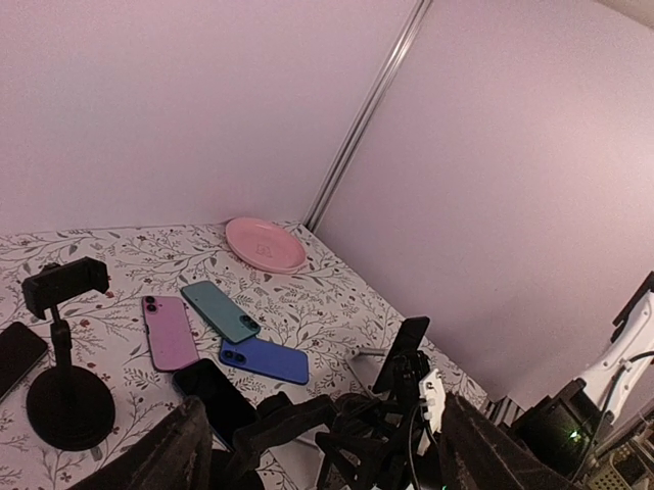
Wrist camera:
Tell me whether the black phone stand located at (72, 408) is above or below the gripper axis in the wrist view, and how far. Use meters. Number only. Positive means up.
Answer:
-0.209
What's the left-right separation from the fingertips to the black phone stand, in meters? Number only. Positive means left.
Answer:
0.284
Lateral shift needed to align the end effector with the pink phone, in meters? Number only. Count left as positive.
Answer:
0.214
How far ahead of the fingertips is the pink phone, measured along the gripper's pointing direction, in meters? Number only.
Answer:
0.275
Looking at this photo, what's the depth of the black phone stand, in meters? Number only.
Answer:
0.291
